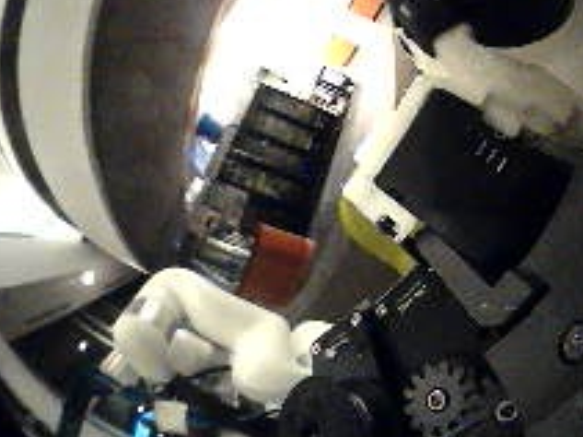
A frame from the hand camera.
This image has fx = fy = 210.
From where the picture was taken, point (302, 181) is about 3878 mm away.
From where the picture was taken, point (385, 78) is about 2413 mm away.
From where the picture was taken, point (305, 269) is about 3009 mm away.
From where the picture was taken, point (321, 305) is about 2561 mm away.
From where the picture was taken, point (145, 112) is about 1659 mm away.
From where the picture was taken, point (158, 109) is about 1852 mm away.
